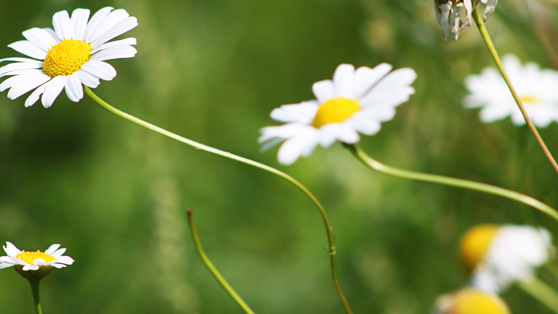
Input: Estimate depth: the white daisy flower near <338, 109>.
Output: 14.1 centimeters
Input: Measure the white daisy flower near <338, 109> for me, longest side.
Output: 2.5 centimeters
